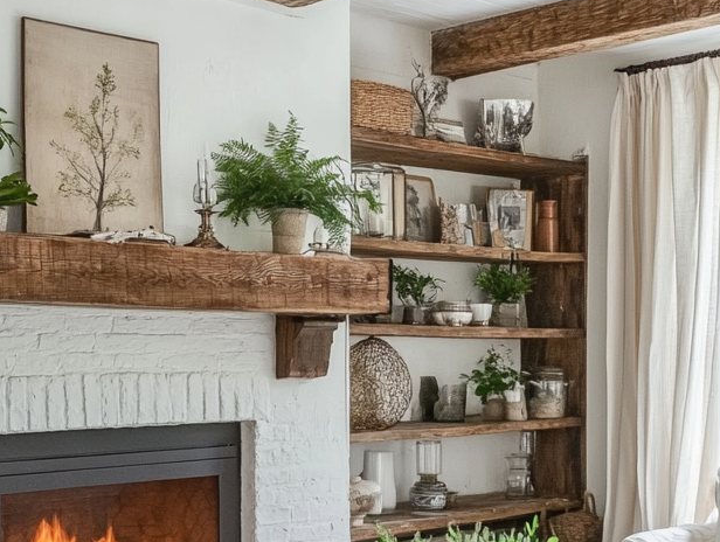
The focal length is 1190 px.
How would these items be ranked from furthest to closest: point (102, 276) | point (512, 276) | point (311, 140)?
point (512, 276), point (311, 140), point (102, 276)

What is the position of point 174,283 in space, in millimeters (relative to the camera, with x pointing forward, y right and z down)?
(3479, -524, 39)

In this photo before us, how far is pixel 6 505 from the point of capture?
3564 millimetres

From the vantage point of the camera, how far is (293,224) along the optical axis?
3.78 meters

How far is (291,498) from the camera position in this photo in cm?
396

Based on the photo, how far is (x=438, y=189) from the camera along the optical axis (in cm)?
492

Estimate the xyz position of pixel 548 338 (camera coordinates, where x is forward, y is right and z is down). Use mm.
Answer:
(5034, 803, 285)

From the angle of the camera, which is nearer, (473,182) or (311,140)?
(311,140)

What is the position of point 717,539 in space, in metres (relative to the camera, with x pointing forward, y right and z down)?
(3.71, 1.15, 0.86)

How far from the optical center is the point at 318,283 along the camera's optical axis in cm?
380

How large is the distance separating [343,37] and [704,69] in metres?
1.42

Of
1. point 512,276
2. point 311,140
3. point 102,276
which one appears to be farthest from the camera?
point 512,276

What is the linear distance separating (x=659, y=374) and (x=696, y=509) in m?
0.54

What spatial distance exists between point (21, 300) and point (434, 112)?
196 centimetres

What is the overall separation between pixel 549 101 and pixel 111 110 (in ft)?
7.21

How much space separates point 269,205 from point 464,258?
1.18 meters

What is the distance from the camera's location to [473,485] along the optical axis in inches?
194

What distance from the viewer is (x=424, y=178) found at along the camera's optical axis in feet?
15.7

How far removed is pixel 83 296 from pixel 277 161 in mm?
830

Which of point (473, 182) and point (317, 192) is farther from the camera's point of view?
point (473, 182)

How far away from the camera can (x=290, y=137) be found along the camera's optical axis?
3935 mm

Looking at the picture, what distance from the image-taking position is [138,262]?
3422 mm
